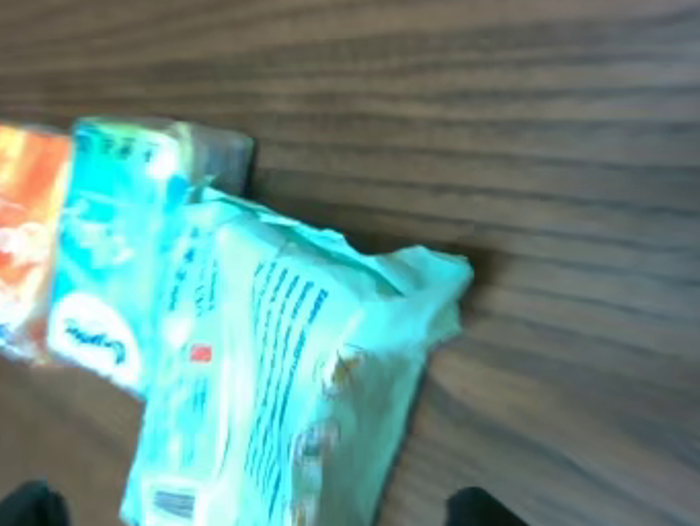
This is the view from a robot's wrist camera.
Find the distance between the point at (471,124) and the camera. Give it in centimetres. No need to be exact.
15 cm.

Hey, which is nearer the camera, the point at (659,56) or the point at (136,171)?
The point at (659,56).

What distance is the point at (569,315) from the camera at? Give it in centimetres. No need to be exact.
15 cm.

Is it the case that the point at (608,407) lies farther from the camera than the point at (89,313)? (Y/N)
N.

